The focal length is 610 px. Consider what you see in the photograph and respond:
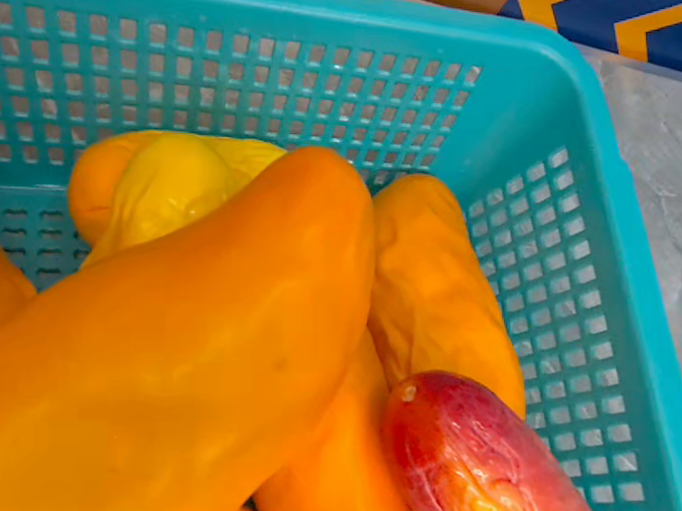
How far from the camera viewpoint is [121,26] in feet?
0.807

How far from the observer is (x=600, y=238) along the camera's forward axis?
0.259m

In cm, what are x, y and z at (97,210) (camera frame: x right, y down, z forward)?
(-10.0, -1.6, 25.3)

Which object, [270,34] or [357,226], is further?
[270,34]

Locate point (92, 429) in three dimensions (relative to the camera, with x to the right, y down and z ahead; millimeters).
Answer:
(-60, 40, 148)

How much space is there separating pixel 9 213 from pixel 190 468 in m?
0.185

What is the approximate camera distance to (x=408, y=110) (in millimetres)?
293

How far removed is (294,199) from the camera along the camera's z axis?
182 millimetres

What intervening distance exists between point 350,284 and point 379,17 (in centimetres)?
12.0

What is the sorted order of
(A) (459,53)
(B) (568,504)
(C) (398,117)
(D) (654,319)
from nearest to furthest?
(B) (568,504), (D) (654,319), (A) (459,53), (C) (398,117)

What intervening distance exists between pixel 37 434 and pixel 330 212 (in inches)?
3.70

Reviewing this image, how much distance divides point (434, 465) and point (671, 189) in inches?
12.89

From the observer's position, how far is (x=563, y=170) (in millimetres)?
279

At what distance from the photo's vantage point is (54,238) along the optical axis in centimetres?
28.7

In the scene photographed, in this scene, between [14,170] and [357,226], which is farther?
[14,170]

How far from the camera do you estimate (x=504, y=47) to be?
271mm

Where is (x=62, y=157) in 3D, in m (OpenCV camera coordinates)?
(-0.127, -0.041, 0.284)

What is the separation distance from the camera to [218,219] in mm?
180

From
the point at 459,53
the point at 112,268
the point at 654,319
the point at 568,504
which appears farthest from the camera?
the point at 459,53

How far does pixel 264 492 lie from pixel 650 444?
14.7cm

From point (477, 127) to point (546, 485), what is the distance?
0.171 metres

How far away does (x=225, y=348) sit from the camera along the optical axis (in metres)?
0.162

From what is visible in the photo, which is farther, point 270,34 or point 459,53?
point 459,53
